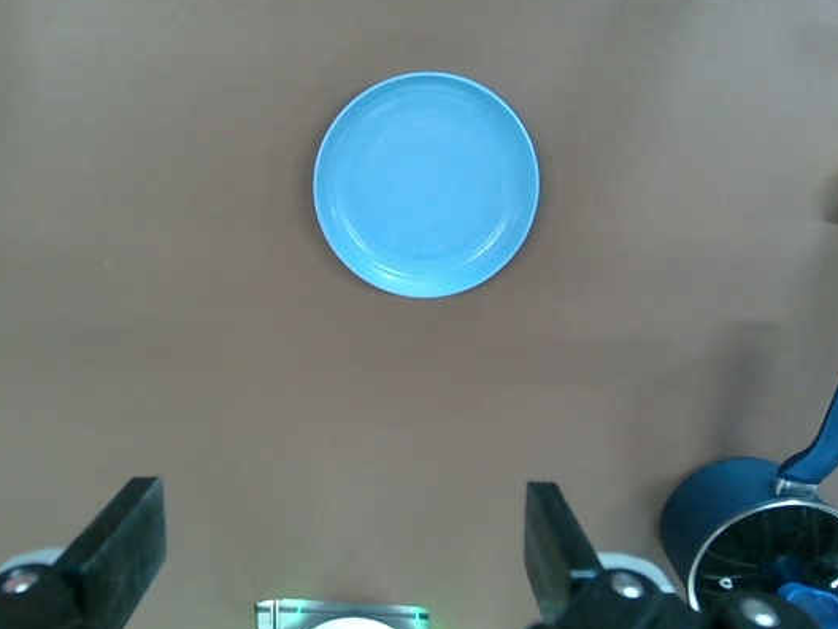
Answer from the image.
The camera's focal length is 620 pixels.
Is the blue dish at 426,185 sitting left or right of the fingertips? right
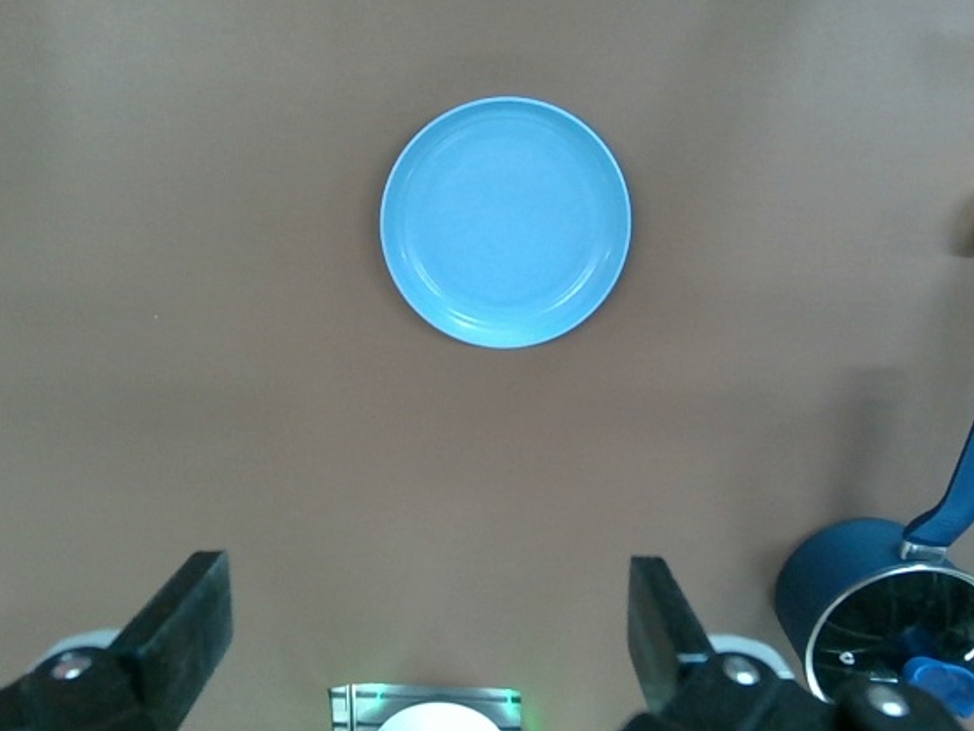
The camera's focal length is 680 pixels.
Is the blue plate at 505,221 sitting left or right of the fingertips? right
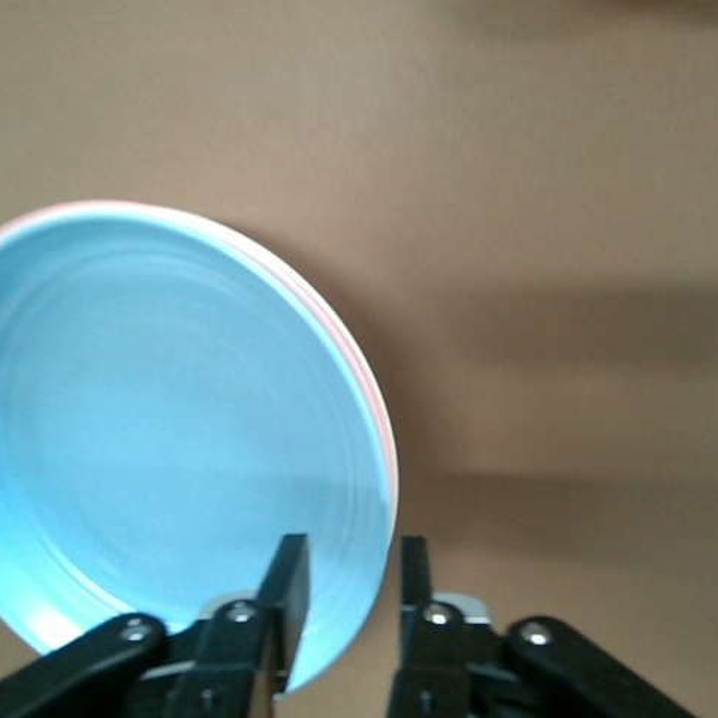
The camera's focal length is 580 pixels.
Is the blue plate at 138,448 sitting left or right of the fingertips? left
